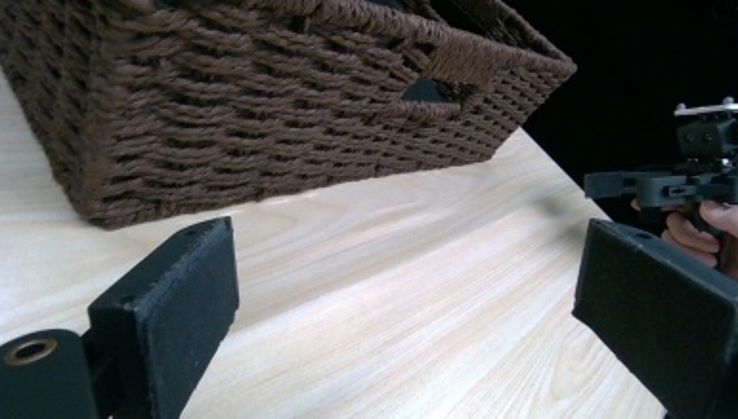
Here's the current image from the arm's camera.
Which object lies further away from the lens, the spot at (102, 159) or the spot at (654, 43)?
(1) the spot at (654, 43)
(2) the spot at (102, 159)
1

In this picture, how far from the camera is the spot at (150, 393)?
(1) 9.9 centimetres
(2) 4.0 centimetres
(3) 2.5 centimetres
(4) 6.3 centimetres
4

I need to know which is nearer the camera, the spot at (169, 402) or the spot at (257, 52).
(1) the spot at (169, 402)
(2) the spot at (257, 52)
1

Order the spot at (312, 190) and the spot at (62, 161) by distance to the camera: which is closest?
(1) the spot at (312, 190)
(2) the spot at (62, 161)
2

